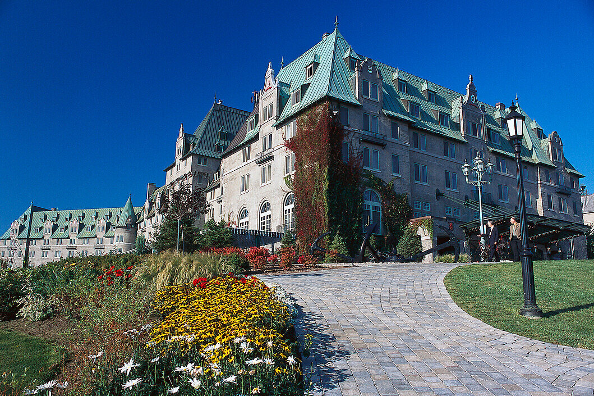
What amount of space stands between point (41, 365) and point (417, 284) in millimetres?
10656

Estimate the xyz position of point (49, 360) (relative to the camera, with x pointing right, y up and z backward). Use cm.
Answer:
(-432, -283, -733)

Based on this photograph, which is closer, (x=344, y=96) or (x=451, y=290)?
(x=451, y=290)

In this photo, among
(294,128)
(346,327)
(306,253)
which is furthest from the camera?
(294,128)

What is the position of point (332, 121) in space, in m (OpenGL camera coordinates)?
(2.74, 5.96, -32.68)

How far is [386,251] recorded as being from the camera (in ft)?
107

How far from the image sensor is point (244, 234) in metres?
31.9

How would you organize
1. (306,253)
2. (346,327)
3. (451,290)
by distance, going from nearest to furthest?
(346,327) < (451,290) < (306,253)

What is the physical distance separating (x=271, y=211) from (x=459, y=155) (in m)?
19.7

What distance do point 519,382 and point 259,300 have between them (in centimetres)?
447

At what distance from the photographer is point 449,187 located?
40.1 metres

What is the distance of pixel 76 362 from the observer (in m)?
6.98

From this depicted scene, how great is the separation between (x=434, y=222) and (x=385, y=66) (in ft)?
60.8

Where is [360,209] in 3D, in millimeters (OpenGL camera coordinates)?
(4918, -861, -32465)

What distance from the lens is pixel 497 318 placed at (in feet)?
32.2

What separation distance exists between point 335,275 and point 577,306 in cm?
781

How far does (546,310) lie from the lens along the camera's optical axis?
10.8 meters

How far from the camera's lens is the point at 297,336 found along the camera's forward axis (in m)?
8.05

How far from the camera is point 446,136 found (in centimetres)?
4052

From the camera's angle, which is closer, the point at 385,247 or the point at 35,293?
the point at 35,293

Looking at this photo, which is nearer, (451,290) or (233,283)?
(233,283)

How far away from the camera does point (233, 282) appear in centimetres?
991

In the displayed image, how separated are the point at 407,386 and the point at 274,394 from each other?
6.78 ft
